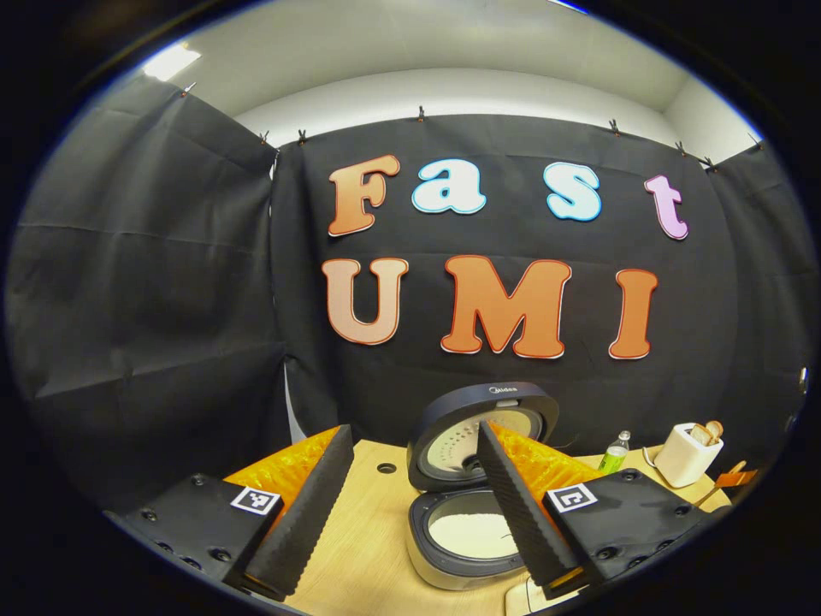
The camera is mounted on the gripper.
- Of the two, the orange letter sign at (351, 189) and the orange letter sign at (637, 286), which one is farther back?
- The orange letter sign at (351, 189).
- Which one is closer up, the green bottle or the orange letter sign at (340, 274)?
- The green bottle.
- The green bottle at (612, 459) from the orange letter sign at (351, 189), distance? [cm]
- 122.4 centimetres.
